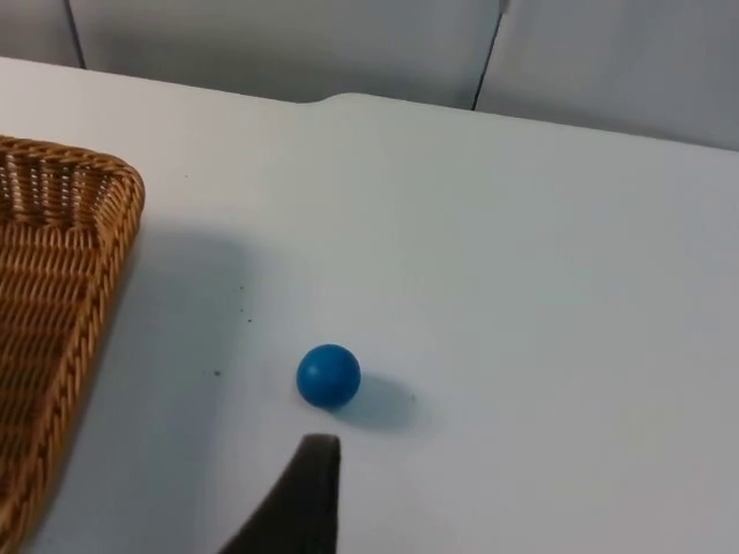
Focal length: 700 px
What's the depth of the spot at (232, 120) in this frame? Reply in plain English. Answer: The distance from the camera to the spot at (232, 120) is 645 mm.
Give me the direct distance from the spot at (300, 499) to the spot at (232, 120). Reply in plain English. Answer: The distance separating the spot at (300, 499) and the spot at (232, 120) is roughly 595 mm.
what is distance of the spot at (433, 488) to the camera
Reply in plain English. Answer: The spot at (433, 488) lies at roughly 459 mm from the camera.
